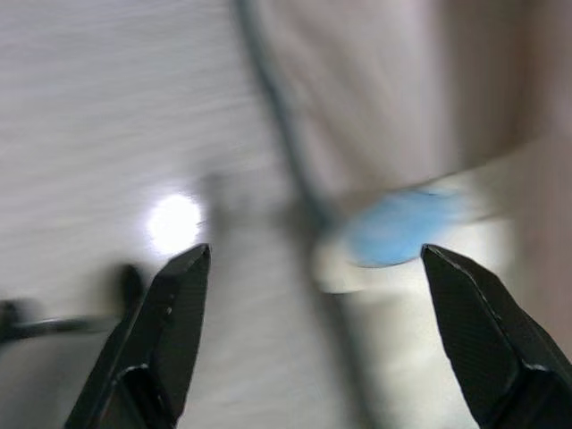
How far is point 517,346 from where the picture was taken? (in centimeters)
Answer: Depth: 6.9cm.
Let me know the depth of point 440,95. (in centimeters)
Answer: 23.1cm.
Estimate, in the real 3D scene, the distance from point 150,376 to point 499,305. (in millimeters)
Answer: Straight line: 73mm.
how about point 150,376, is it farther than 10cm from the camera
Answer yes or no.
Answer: no
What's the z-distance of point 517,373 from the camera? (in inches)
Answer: Roughly 2.7in.
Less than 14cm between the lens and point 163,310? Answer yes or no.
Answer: yes
